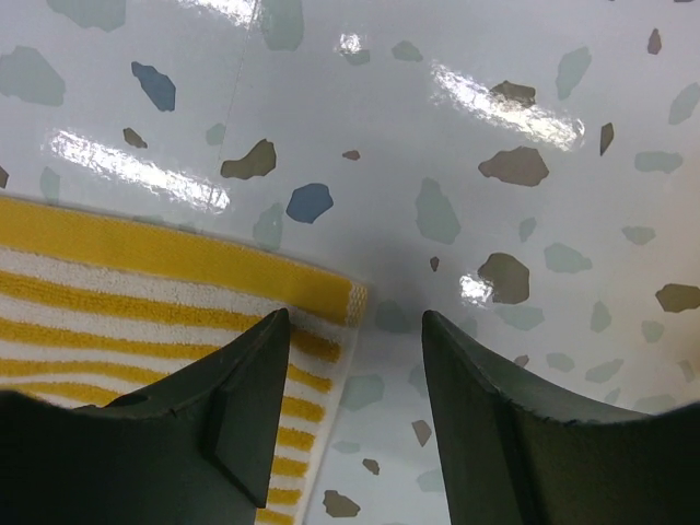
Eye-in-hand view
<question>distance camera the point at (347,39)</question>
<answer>I'd estimate 12.1 cm.</answer>
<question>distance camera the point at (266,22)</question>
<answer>I'd estimate 12.0 cm.</answer>
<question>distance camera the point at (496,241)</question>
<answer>I'd estimate 14.2 cm.</answer>
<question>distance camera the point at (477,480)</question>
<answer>I'd estimate 8.0 cm.</answer>
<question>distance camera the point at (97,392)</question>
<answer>I'd estimate 16.6 cm.</answer>
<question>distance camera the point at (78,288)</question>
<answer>I'd estimate 14.7 cm.</answer>
